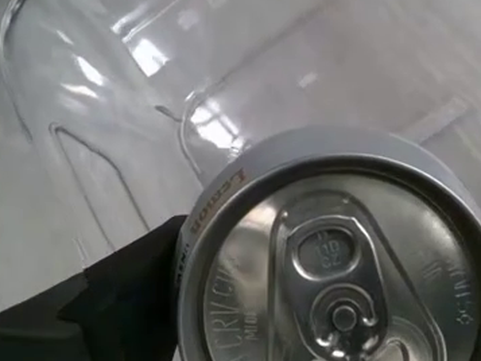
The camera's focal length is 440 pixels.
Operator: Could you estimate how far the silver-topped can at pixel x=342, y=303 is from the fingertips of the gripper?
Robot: approx 4 centimeters
